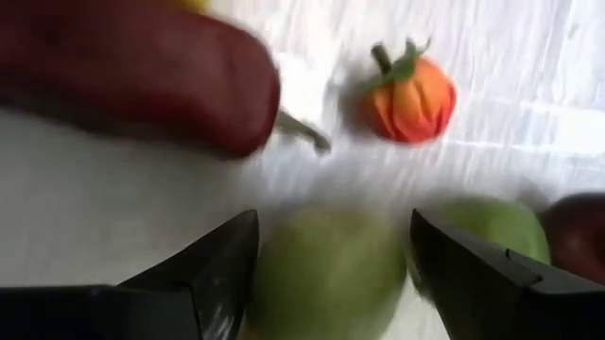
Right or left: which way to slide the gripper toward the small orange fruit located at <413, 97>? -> right
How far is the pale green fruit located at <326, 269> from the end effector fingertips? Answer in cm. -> 2.4 cm
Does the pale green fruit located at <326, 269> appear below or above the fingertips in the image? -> below
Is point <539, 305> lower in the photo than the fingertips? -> yes
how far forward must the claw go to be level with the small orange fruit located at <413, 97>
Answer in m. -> 0.006 m
